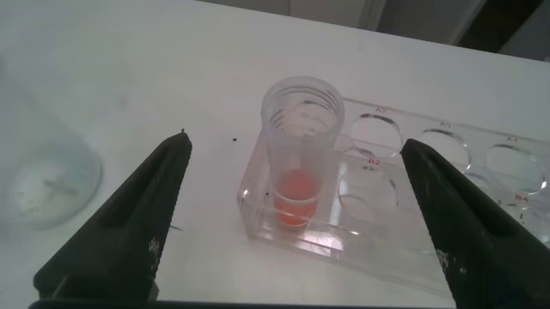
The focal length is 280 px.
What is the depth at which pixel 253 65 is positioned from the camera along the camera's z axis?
271mm

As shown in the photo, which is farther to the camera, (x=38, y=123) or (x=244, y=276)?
(x=38, y=123)

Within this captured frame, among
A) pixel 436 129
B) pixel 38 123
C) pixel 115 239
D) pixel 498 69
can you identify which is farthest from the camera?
pixel 498 69

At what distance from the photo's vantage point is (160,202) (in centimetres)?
9.3

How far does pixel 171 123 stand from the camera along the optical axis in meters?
0.238

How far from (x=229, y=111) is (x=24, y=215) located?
0.169 metres

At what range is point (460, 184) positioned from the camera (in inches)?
3.59

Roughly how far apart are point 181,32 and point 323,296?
0.283 metres

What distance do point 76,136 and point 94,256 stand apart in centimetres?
20.9

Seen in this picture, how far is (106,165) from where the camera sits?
0.717 feet

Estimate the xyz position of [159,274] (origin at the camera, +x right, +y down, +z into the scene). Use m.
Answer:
(-0.074, 0.076, 0.180)

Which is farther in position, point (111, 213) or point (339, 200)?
point (339, 200)

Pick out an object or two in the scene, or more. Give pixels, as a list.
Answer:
- red-pigment tube [299, 146]

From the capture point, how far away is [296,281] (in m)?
0.179

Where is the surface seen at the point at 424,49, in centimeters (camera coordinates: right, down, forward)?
(15.5, -11.1, 28.3)

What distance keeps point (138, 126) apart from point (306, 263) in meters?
0.175

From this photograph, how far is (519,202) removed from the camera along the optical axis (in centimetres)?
14.3

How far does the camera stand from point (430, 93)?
0.841ft
